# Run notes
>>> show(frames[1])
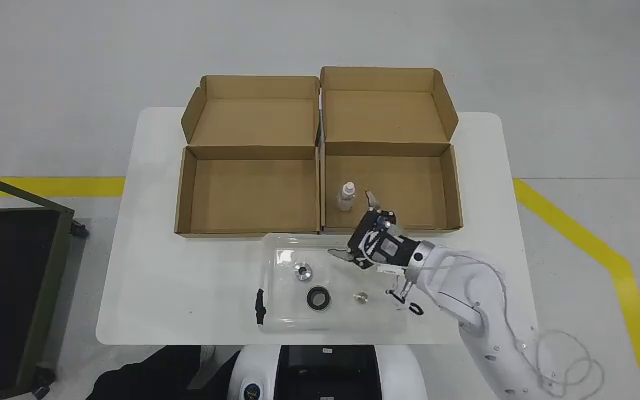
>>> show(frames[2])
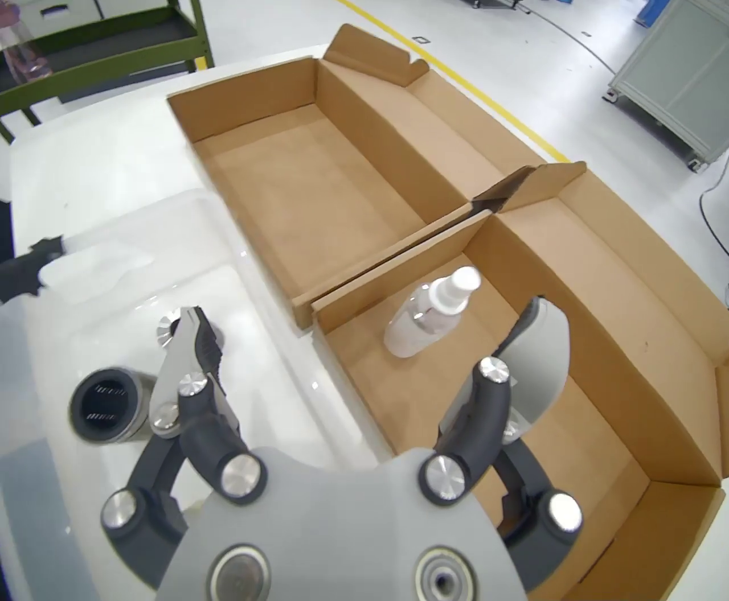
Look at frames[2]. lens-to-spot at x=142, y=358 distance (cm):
25.2
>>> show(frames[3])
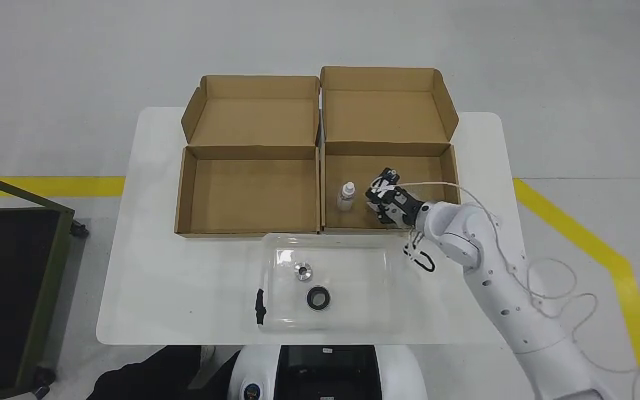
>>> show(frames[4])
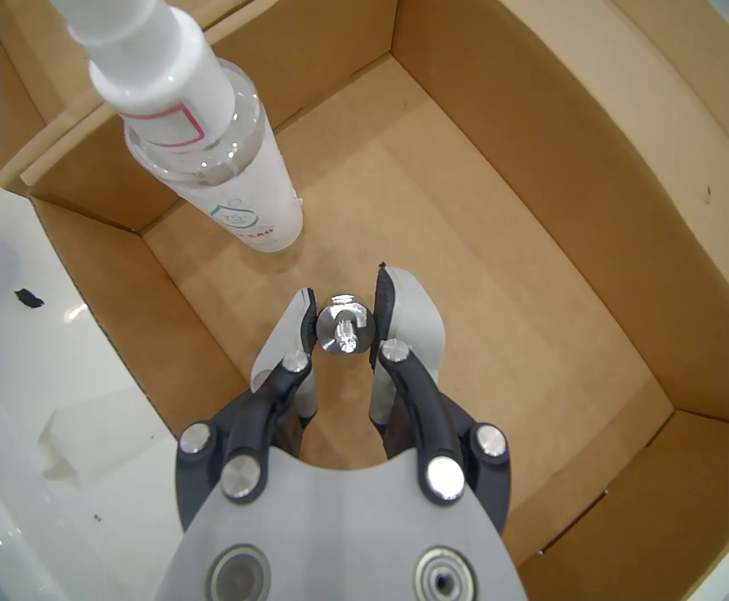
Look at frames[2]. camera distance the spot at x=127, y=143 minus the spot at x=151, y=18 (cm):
-49.8
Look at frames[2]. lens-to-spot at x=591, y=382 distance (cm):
25.9
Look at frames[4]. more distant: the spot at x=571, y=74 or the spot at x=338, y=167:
spot at x=338, y=167
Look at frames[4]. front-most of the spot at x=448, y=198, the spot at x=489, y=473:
spot at x=489, y=473
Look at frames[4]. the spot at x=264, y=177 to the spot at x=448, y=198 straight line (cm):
11.7
